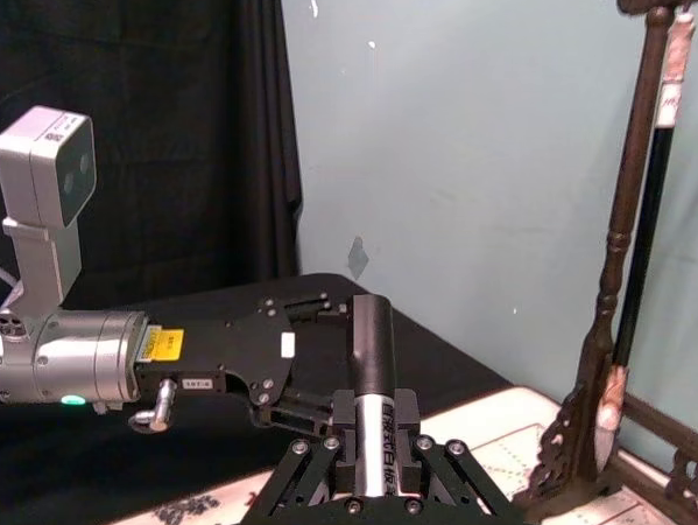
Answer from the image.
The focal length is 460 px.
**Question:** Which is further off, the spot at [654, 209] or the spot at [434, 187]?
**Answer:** spot at [434, 187]

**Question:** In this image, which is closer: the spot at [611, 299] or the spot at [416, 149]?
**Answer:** spot at [611, 299]

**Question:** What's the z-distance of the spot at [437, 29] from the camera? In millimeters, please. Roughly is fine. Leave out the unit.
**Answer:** 528

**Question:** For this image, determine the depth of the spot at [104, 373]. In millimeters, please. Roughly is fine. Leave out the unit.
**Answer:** 267

